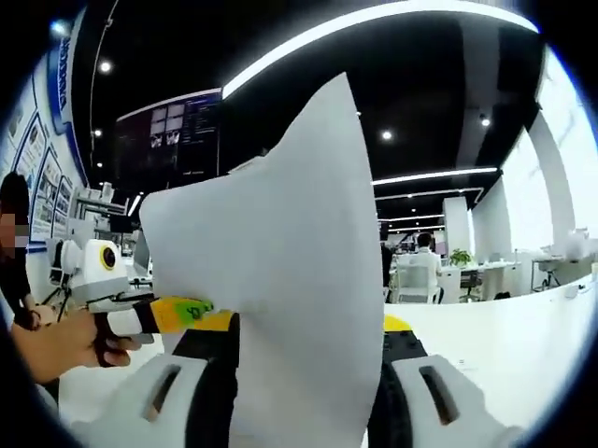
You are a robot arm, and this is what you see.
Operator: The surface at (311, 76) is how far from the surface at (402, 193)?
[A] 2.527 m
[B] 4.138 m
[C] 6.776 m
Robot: B
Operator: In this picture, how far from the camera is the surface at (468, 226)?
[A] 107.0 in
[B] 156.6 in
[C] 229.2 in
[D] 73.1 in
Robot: B
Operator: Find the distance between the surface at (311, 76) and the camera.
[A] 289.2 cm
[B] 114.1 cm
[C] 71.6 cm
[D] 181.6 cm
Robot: D
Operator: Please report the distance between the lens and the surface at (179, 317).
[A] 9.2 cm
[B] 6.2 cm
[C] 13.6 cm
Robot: C
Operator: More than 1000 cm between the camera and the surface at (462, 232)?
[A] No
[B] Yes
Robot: A
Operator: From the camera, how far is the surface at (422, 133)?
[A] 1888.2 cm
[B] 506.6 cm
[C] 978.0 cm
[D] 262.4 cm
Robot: D
